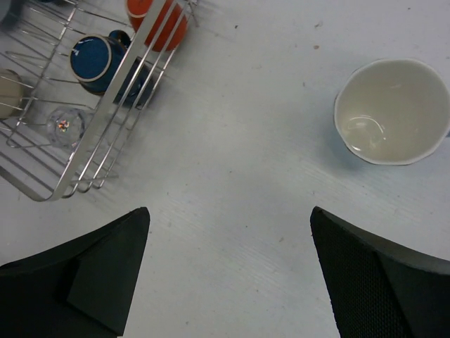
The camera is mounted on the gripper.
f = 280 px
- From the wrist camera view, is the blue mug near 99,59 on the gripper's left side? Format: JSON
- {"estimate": true}
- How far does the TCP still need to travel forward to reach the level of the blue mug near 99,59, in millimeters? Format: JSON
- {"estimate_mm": 180}
